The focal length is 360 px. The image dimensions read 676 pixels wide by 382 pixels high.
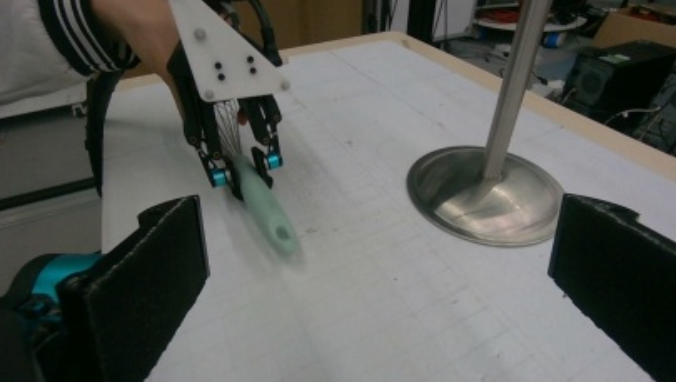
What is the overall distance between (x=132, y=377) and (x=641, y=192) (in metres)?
0.428

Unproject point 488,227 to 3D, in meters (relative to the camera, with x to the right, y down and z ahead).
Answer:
(0.125, 0.031, 0.302)

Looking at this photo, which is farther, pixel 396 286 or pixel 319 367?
pixel 396 286

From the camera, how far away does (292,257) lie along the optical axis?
0.938 ft

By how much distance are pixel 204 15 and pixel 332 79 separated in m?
0.353

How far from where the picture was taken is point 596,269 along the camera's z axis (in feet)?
0.241

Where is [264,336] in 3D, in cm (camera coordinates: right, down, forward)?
(-4.8, 9.4, 23.5)

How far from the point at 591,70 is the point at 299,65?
1.440 m

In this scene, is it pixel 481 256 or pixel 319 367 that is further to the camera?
pixel 481 256

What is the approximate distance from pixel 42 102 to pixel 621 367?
7.782 ft

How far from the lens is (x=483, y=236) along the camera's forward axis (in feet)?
0.968

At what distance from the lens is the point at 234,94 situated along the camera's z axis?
9.62 inches

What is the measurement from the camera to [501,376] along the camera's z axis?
21.3cm

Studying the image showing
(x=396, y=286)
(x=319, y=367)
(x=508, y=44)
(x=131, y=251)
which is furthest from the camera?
(x=508, y=44)

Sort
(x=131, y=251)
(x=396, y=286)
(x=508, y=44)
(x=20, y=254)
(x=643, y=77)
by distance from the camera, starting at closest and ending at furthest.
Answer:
(x=131, y=251)
(x=396, y=286)
(x=20, y=254)
(x=643, y=77)
(x=508, y=44)

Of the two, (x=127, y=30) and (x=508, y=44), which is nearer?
(x=127, y=30)

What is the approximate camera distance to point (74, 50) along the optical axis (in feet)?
0.963

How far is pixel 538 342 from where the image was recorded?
22.8 centimetres

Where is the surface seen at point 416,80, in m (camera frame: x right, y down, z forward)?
(0.120, -0.168, 0.553)

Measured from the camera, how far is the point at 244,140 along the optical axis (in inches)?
16.61

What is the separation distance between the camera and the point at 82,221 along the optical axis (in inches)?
48.76

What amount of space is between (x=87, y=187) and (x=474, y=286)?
5.019 ft

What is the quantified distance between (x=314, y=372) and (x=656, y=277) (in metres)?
0.194
